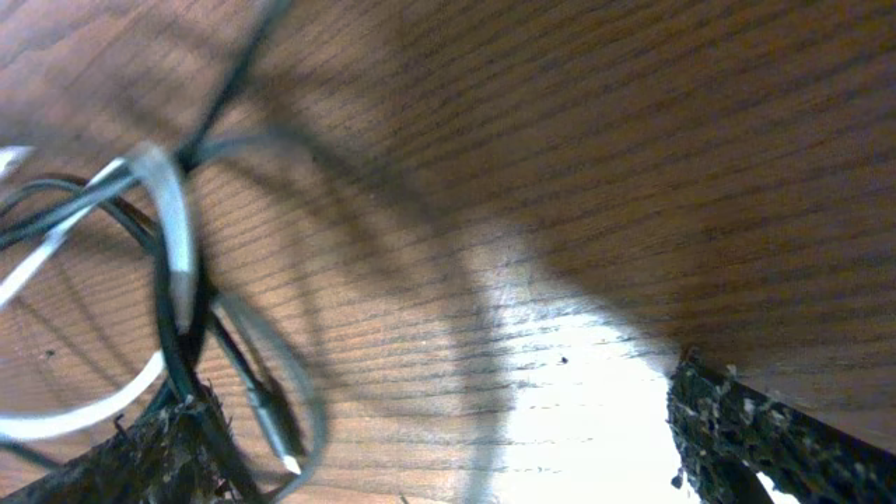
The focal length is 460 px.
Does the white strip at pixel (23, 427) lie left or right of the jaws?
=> left
